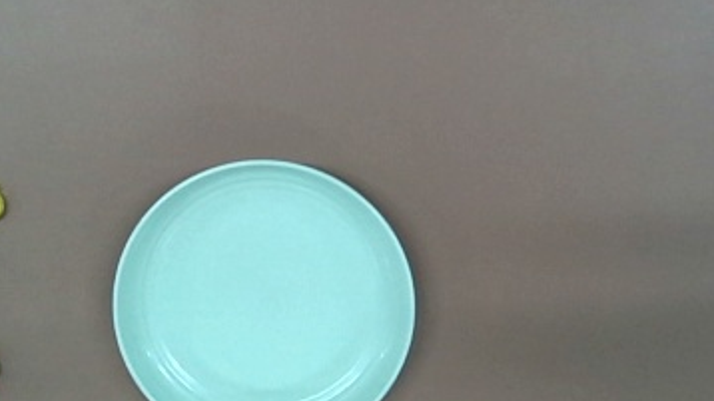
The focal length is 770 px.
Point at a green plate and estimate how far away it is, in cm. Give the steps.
Location: (262, 302)
Edges: (112, 306), (415, 306)
Size in pixels = 415 - 112 = 303 px
Physical size ~ 19.9 cm
Distance = focal length * physical size / size in pixels = 770 * 19.9 / 303 = 50.6 cm
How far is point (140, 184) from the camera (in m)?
0.524
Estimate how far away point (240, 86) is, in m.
0.516
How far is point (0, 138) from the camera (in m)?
0.521
